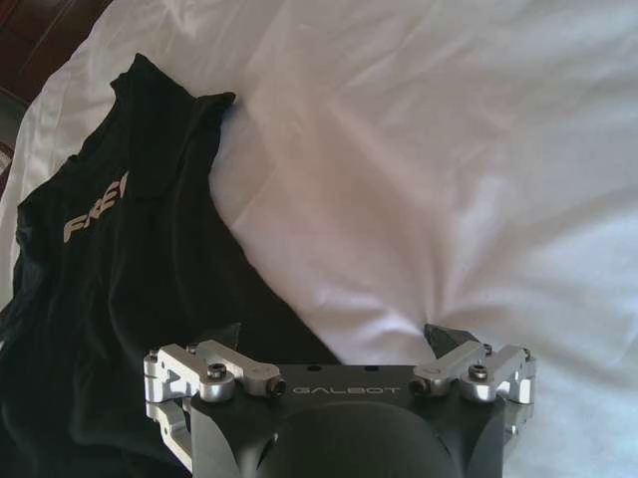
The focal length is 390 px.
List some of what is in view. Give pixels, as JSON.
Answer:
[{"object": "T-shirt", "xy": [111, 270]}]

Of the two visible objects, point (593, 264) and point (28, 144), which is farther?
point (28, 144)

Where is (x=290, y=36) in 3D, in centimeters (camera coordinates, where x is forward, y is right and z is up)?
(37.5, -2.3, 19.9)

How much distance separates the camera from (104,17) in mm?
1179

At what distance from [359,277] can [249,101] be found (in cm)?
23.5

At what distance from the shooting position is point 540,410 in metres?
0.182

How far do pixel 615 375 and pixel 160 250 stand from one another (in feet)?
1.172

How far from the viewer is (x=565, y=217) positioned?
0.639 ft

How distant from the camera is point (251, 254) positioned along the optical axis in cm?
30.7

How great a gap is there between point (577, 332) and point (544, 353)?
0.058ft

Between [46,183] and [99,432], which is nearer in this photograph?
[99,432]

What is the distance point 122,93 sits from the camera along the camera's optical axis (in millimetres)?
609

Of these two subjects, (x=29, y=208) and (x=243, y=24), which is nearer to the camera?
(x=243, y=24)

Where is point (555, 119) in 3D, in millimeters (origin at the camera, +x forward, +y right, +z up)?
(209, 130, 66)

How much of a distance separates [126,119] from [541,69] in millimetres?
566

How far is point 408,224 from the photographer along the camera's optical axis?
239 mm

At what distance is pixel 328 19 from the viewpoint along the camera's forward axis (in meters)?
0.349

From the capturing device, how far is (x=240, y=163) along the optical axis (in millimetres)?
360
